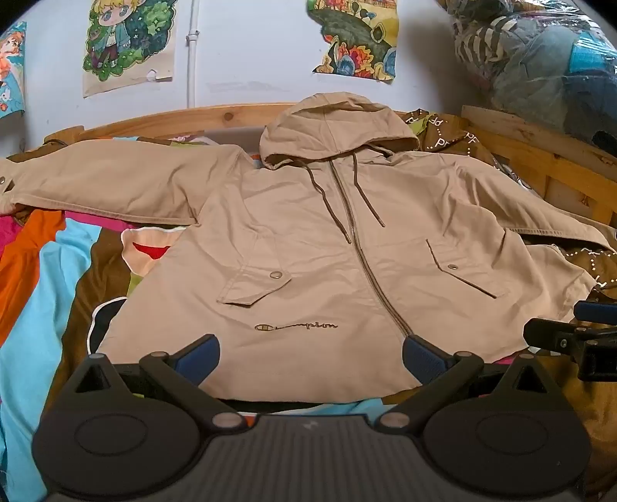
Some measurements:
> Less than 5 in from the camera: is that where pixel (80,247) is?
no
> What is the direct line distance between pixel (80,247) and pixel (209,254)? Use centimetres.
17.4
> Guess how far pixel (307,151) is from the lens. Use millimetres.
537
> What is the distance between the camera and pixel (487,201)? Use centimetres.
42.3
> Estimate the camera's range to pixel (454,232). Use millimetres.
428
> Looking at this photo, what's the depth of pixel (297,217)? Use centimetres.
44.4
